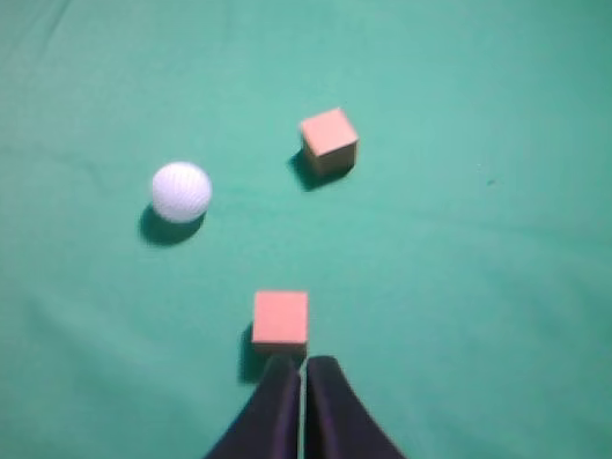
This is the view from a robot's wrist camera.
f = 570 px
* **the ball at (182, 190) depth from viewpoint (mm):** 366
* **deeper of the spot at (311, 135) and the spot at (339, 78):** spot at (339, 78)
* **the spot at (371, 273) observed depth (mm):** 372
